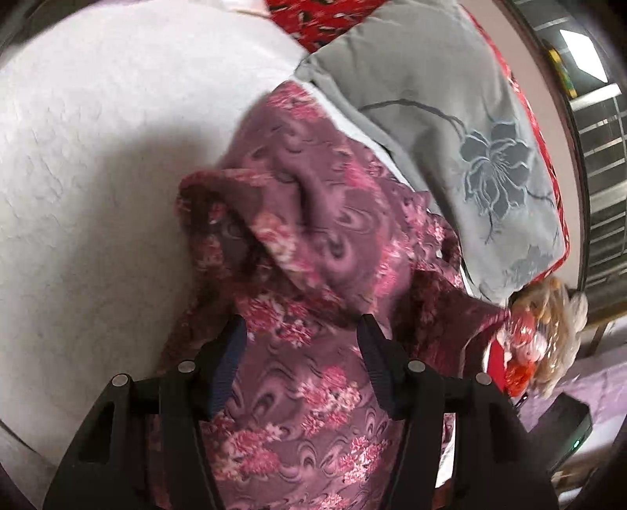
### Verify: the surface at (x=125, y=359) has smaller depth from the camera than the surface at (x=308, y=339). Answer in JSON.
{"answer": true}

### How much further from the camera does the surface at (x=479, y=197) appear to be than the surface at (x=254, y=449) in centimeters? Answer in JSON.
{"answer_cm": 18}

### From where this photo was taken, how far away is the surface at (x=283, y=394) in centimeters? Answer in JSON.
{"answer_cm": 14}

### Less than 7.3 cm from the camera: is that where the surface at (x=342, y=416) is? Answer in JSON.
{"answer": false}

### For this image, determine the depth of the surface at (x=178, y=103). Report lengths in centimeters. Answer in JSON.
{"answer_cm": 14}

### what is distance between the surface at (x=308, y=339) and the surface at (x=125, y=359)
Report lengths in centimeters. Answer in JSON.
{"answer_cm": 12}

